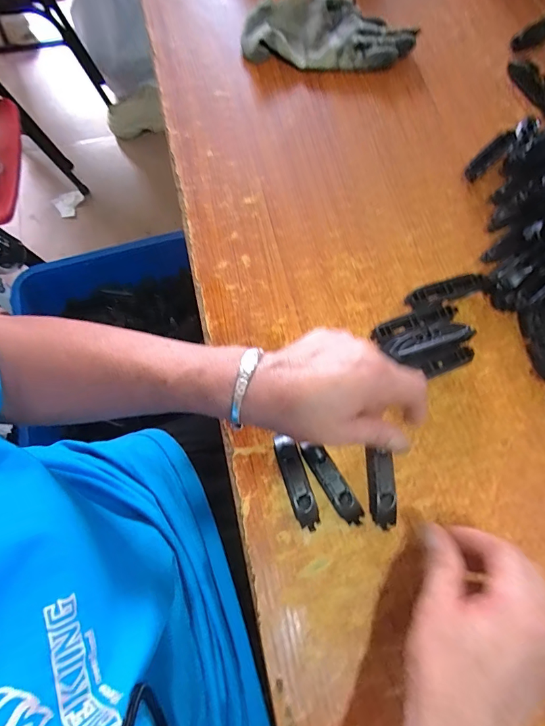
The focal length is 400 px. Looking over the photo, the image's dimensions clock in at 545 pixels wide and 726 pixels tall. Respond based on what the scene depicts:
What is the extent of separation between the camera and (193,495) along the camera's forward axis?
40.4cm

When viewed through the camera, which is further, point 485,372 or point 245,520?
point 485,372

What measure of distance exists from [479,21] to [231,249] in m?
0.472

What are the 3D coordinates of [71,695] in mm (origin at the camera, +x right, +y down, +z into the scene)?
(-103, 170, 204)

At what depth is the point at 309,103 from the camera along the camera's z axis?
468 millimetres

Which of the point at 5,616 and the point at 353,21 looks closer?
the point at 5,616

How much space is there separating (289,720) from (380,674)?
7.0 centimetres

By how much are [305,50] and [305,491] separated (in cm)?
50.8

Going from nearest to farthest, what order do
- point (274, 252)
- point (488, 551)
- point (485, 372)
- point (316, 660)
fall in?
point (488, 551), point (316, 660), point (485, 372), point (274, 252)

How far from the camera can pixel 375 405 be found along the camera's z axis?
0.269 meters

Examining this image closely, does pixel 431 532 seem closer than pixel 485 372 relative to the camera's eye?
Yes

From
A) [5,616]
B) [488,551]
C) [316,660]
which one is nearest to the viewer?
[5,616]

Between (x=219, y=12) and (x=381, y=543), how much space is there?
65.4cm

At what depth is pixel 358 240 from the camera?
410 millimetres

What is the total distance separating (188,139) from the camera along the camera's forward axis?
0.448 m

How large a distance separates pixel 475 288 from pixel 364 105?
265 millimetres

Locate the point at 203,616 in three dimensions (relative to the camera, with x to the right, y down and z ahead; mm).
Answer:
(-61, 226, 356)

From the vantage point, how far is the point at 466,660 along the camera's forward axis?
0.684 feet

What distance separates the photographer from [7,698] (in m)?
0.184

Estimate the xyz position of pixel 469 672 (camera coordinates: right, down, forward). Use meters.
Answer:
(0.101, 0.159, 0.205)

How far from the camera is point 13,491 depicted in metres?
0.229

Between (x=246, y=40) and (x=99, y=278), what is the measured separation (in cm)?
46.6

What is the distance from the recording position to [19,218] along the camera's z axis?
1118 mm
